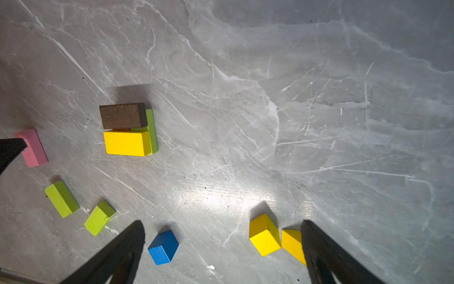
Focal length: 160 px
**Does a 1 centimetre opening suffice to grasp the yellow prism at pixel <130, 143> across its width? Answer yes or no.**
no

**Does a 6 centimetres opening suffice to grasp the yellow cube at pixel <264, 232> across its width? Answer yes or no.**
yes

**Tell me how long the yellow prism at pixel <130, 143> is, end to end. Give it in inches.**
2.5 inches

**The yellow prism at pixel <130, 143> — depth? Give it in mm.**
214 millimetres

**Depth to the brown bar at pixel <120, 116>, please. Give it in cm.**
20.8 centimetres

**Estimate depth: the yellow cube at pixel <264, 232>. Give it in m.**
0.202 metres

